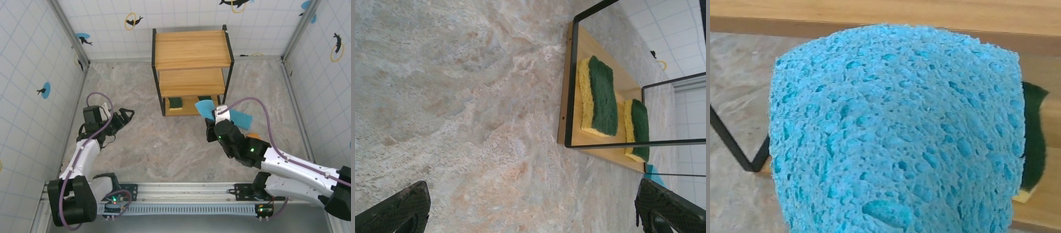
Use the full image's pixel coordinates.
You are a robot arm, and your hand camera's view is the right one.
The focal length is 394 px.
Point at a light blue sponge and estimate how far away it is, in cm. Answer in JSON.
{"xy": [893, 178], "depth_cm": 8.1}
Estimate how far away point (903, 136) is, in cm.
8.8
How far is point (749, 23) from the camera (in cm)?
21.6
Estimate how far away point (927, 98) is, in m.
0.10
